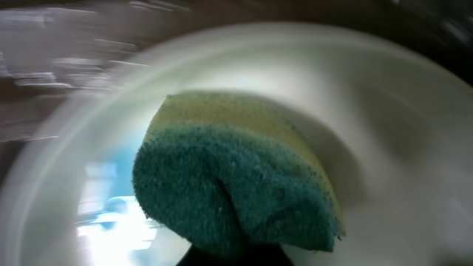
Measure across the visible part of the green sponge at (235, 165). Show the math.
Real size ≈ 4.9 cm
Edges: (230, 94), (241, 251)
Apparent size = √((241 − 230)² + (251 − 94)²) = 157 px
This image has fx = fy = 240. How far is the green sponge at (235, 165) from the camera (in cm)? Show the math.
Depth = focal length × real size / apparent size = 240 × 4.9 / 157 = 7.5 cm
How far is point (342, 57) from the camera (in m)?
0.078
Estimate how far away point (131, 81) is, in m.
0.079
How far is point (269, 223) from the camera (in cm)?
7.0
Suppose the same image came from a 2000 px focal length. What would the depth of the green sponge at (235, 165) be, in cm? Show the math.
Depth = focal length × real size / apparent size = 2000 × 4.9 / 157 = 62.4 cm
